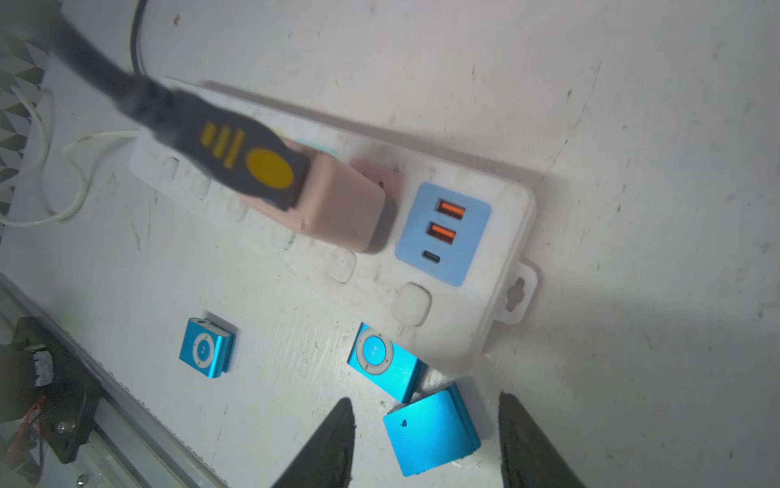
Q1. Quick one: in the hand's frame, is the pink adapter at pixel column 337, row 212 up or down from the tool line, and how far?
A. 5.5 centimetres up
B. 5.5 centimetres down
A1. A

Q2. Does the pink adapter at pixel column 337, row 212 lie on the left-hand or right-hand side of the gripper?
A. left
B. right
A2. A

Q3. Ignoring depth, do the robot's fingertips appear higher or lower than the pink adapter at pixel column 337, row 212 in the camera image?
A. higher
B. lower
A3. B

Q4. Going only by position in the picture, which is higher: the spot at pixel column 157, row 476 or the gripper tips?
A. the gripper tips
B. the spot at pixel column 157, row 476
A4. A

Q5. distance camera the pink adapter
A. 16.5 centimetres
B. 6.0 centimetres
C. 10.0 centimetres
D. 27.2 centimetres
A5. C

